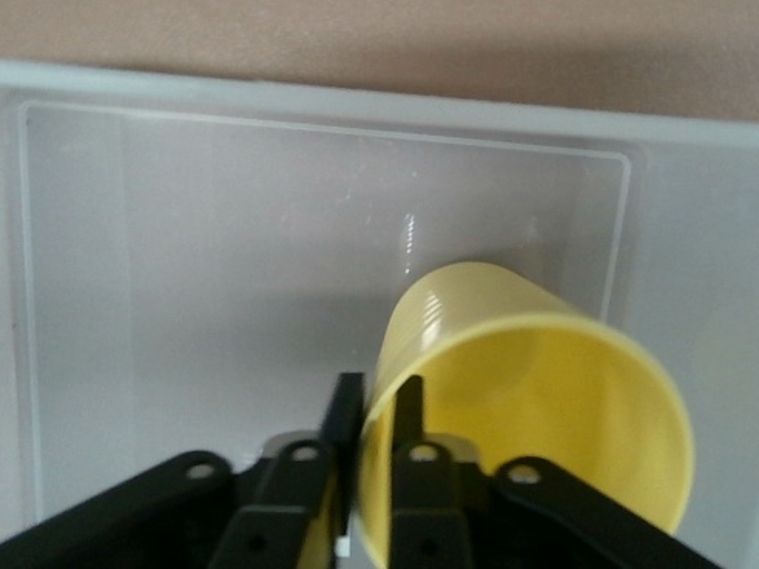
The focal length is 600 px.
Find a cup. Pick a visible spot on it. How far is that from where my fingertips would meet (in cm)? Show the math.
Where the fingertips would meet: pixel (379, 431), depth ≈ 16.4 cm
Cup: pixel (536, 424), depth ≈ 20.4 cm
Forward = object depth − fingertip depth = 20.4 − 16.4 = 4.0 cm
Right of the fingertips ≈ 5.1 cm
Down from the fingertips ≈ 1.3 cm
Distance = √(forward² + right² + down²) = √(4.0² + 5.1² + 1.3²) = 6.6 cm
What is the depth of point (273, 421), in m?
0.226
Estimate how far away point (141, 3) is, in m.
0.197
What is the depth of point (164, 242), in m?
0.212
